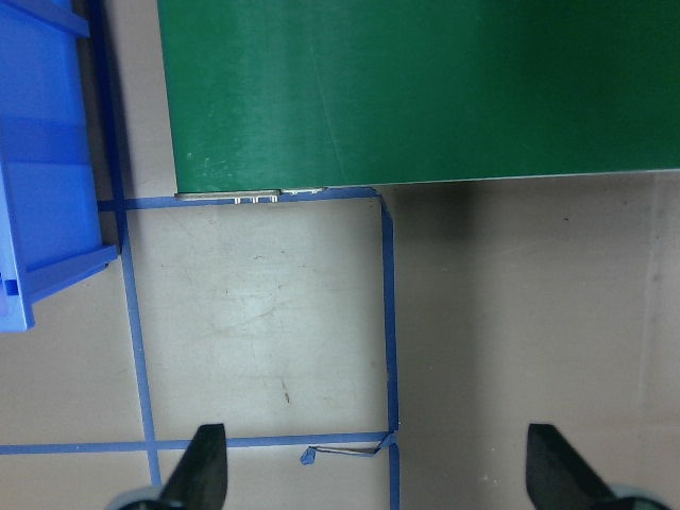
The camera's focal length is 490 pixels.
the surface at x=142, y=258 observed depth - 0.45 meters
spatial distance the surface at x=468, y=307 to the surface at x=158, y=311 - 0.29 meters
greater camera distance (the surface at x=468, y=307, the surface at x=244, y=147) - The surface at x=468, y=307
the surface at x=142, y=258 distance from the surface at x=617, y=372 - 0.46 meters
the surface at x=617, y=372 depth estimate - 0.47 meters
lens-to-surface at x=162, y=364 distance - 0.47 meters
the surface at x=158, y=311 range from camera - 0.46 meters
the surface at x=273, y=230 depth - 0.45 meters
